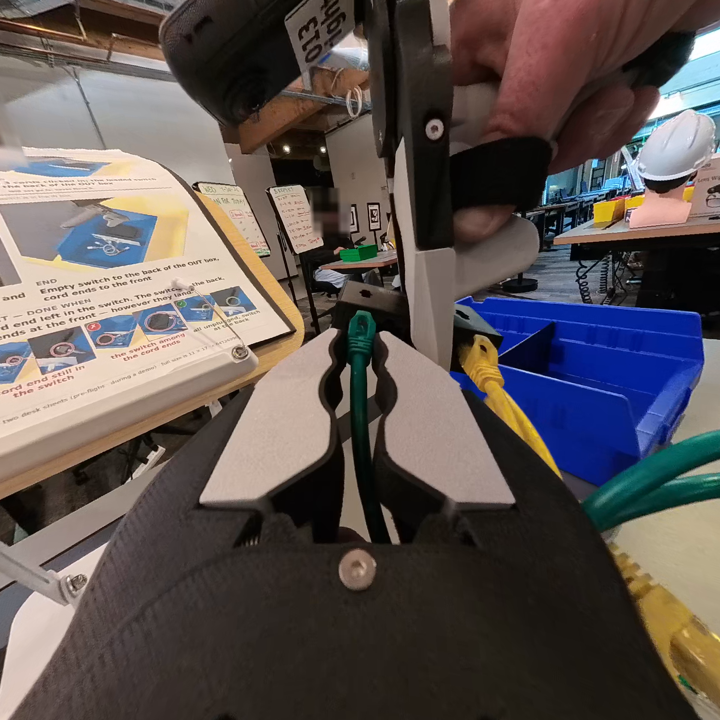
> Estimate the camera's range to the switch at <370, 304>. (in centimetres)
~14 cm
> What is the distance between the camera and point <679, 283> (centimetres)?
~178 cm
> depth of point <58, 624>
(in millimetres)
~237 mm
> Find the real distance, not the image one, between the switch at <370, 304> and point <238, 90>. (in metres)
~0.11 m
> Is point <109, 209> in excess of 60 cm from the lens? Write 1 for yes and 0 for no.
0
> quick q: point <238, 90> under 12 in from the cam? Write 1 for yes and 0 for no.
1
